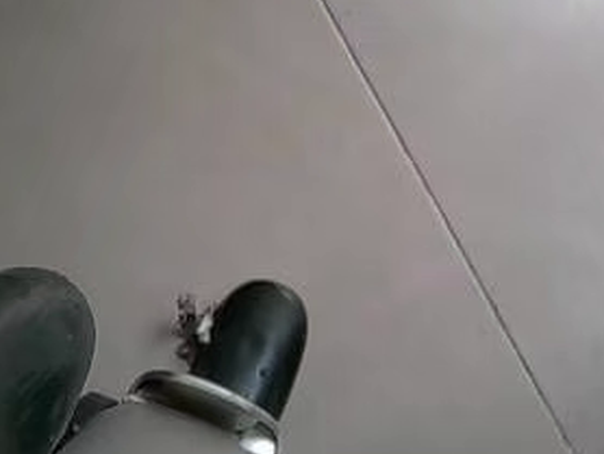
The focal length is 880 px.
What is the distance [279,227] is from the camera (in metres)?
0.653

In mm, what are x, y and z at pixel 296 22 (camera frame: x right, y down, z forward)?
(-5, -151, 652)

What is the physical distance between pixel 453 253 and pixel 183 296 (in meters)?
0.201

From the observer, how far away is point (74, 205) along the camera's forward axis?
2.147ft

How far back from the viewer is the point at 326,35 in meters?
0.651

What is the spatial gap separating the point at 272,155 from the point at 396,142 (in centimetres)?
9.2

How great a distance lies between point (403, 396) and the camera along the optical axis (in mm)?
652

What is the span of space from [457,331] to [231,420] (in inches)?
13.90

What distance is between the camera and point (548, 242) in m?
0.650

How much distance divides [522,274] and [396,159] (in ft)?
0.411

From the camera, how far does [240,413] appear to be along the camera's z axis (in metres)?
0.334

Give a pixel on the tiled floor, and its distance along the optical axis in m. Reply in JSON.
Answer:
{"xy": [311, 11], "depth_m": 0.651}

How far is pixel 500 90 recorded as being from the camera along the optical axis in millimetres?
649

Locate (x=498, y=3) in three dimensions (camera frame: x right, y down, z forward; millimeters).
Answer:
(144, -165, 648)

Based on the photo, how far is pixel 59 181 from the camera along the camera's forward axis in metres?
0.654
